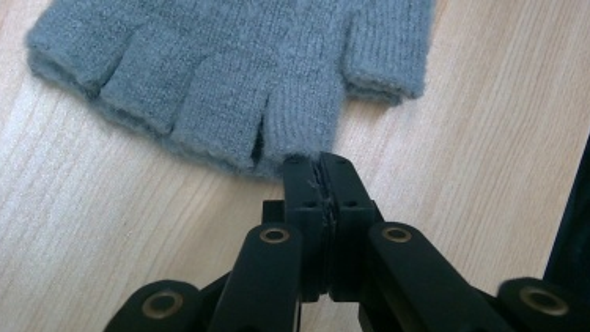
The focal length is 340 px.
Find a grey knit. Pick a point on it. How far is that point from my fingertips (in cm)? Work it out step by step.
Where the fingertips would meet: at (306, 174), depth ≈ 10.8 cm
Grey knit: at (225, 74), depth ≈ 11.1 cm
Forward = object depth - fingertip depth = 11.1 - 10.8 = 0.3 cm
Right of the fingertips ≈ -2.6 cm
Down from the fingertips ≈ -3.3 cm
Straight-line distance = sqrt(forward^2 + right^2 + down^2) = sqrt(0.3^2 + (-2.6)^2 + (-3.3)^2) = 4.2 cm
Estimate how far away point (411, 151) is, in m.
0.130
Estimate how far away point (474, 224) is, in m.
0.133
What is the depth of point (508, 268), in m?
0.136
